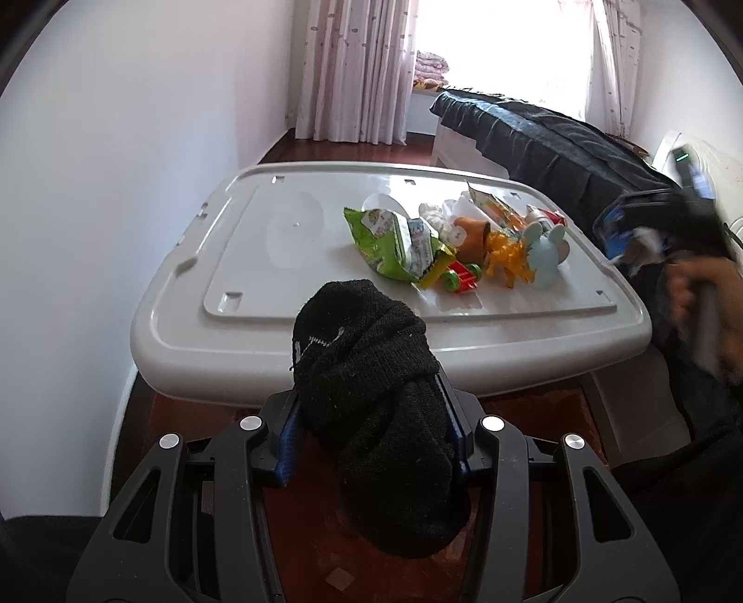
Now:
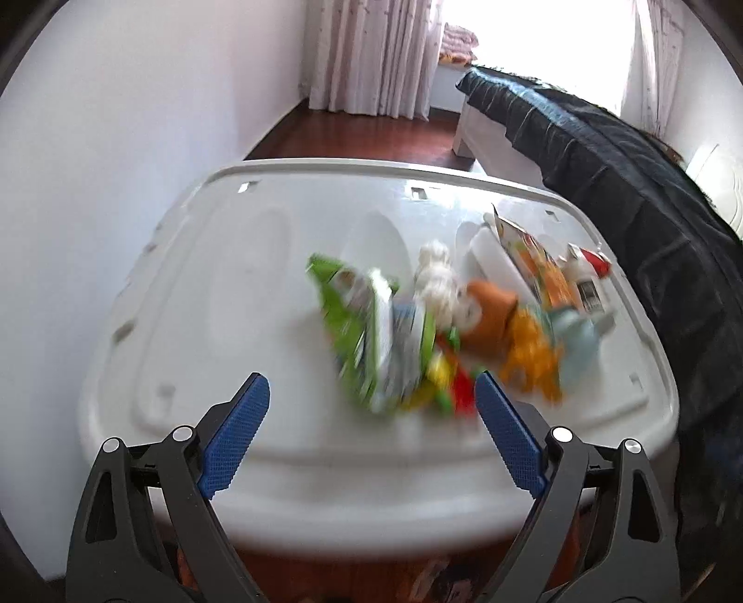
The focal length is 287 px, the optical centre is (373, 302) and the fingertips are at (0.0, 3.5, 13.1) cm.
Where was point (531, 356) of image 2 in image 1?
[505, 250]
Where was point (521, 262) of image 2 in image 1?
[490, 211]
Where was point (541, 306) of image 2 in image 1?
[507, 229]
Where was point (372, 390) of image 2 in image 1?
[403, 267]
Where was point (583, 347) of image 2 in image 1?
[542, 250]
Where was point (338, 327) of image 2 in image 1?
[370, 247]
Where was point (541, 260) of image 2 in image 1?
[505, 207]
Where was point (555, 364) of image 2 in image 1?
[522, 250]
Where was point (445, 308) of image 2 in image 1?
[441, 229]
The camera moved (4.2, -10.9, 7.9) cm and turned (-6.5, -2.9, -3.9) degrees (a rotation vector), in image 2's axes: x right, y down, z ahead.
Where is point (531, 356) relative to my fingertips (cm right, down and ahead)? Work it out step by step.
In image 1: (505, 250)
Lens distortion: too large to triangulate
Depth by eye ≈ 17.2 cm
Right of the camera ≈ 10.8 cm
Down from the camera ≈ 3.7 cm
Offset = (right, down, depth) − fingertips = (10.8, 3.7, 17.2) − (0.0, 3.5, 13.1) = (10.8, 0.2, 4.1) cm
Between the fingers? no
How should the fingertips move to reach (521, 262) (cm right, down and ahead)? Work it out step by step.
In image 1: (490, 211)
Lens distortion: too large to triangulate
Depth by eye ≈ 24.3 cm
Right of the camera ≈ 13.9 cm
Down from the camera ≈ -3.8 cm
Offset = (right, down, depth) − fingertips = (13.9, -3.8, 24.3) − (0.0, 3.5, 13.1) = (13.9, -7.3, 11.2) cm
Between the fingers? no
